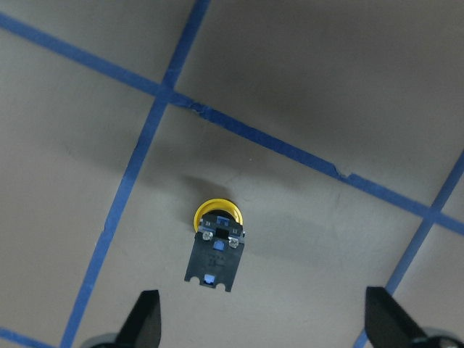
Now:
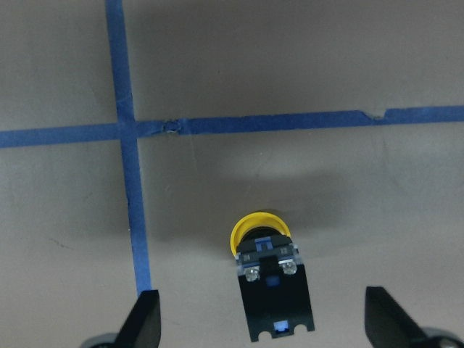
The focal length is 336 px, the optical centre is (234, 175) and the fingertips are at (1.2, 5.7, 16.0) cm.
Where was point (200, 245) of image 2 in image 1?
[172, 203]
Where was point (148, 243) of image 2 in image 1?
[135, 183]
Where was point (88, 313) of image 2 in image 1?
[61, 213]
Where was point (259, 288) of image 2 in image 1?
[207, 246]
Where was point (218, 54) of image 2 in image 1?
[256, 75]
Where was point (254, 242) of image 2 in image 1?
[216, 217]
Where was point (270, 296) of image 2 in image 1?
[212, 255]
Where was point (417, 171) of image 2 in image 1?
[352, 226]
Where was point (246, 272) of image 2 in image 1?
[203, 232]
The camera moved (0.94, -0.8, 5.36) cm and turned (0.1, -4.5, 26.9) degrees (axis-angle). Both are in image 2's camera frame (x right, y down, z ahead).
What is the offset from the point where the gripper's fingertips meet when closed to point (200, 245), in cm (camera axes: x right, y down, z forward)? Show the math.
Same point in image 1: (172, 203)
Lens distortion: small
Corrected for the turn = (172, 203) rotated by (-0.1, 4.5, -26.9) degrees = (217, 222)
Parallax in y = 222 − 245 = -23 px
Pixels from centre = 222 − 175 = 47 px
Depth = (focal length × move down − pixels from centre × move ahead) / parallax = (336 × (-0.8) − 47 × 5.36) / (-23) = (-268.8 − 251.92) / (-23) = -520.72 / (-23) = 22.6 cm
Right of the camera = (x − centre x) × depth / focal length = (200 − 234) × 22.6 / 336 = -2.3 cm
Down from the camera = (y − centre y) × depth / focal length = (245 − 175) × 22.6 / 336 = 4.7 cm
From the fingertips = (right, down, depth) − fingertips = (-2.3, 4.7, 22.6) − (1.2, 5.7, 16.0) = (-3.5, -1.0, 6.6) cm
Would the fingertips close on that exact spot? no
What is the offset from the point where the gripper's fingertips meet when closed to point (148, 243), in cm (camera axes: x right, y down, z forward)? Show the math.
Same point in image 1: (135, 183)
Lens distortion: small
Corrected for the turn = (135, 183) rotated by (-0.1, 4.5, -26.9) degrees = (176, 221)
Parallax in x = 176 − 148 = 28 px
Pixels from centre = 176 − 234 = -58 px
Depth = (focal length × move right − pixels from centre × move ahead) / parallax = (336 × 0.94 − (-58) × 5.36) / 28 = (315.84 − (-310.88)) / 28 = 626.72 / 28 = 22.4 cm
Right of the camera = (x − centre x) × depth / focal length = (148 − 234) × 22.4 / 336 = -5.7 cm
Down from the camera = (y − centre y) × depth / focal length = (243 − 175) × 22.4 / 336 = 4.5 cm
From the fingertips = (right, down, depth) − fingertips = (-5.7, 4.5, 22.4) − (1.2, 5.7, 16.0) = (-6.9, -1.2, 6.4) cm
Would the fingertips close on that exact spot? no
